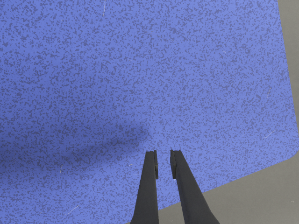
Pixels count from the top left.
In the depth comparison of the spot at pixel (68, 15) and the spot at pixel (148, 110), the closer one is the spot at pixel (68, 15).
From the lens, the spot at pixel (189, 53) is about 16.1 centimetres away.
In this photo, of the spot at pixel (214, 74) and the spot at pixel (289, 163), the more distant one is the spot at pixel (289, 163).
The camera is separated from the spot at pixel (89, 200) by 17.5 centimetres.
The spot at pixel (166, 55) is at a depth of 15.9 centimetres.
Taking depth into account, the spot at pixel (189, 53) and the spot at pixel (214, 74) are 2.4 centimetres apart.
